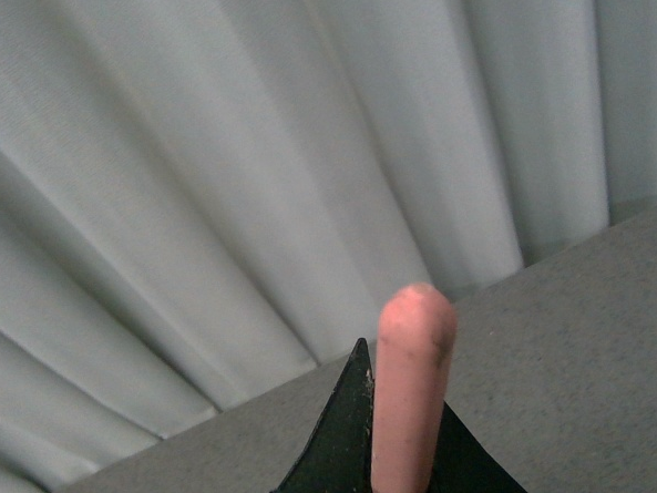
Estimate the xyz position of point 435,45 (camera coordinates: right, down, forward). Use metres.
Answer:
(0.089, -0.166, 0.364)

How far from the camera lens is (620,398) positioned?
0.367m

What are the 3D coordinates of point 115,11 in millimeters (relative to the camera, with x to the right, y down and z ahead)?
(-152, -168, 313)

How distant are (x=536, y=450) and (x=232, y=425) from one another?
0.332m

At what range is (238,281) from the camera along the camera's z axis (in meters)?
0.444

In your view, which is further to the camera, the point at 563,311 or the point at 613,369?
the point at 563,311

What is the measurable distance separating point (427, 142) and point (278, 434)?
350mm

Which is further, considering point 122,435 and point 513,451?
point 122,435

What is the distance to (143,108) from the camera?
1.178 ft

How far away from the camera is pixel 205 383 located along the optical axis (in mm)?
531

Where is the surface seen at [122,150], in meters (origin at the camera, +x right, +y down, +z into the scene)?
(-0.164, -0.077, 0.349)

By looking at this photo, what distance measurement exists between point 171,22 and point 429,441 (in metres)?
0.341

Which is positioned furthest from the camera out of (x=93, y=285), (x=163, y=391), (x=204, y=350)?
(x=163, y=391)

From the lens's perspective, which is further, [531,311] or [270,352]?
[270,352]

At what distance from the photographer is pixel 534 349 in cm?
43.2

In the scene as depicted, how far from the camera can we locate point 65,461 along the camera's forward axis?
1.821 feet

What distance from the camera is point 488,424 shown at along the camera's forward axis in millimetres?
398

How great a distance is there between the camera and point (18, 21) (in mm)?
289

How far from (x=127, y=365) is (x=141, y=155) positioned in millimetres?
233

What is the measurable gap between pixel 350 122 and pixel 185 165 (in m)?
0.152

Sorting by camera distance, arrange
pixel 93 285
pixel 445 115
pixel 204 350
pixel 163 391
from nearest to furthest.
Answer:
pixel 445 115, pixel 93 285, pixel 204 350, pixel 163 391

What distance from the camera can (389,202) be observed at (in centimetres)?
44.3

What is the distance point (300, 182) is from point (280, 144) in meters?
0.039
